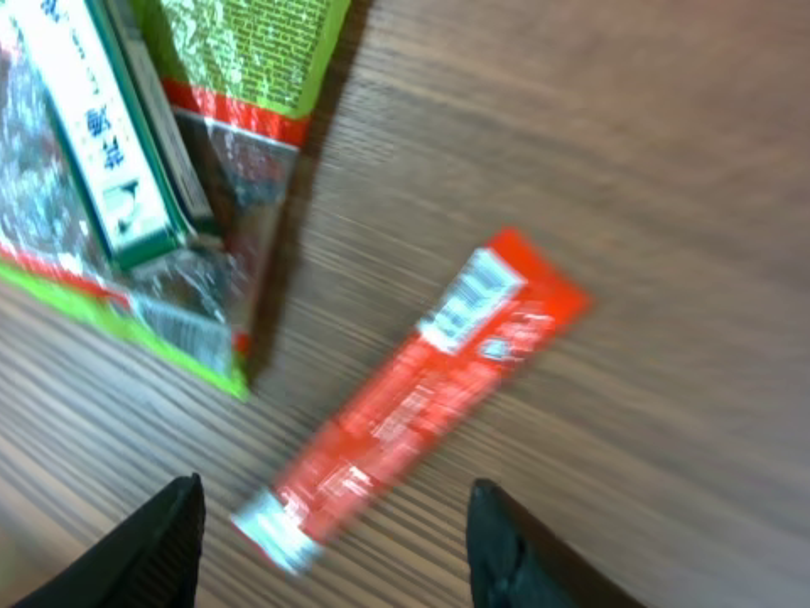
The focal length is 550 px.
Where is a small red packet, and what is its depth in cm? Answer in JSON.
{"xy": [510, 303], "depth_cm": 17.2}
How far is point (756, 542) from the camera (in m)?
0.162
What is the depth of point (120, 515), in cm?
24.6
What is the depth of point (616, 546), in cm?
17.6
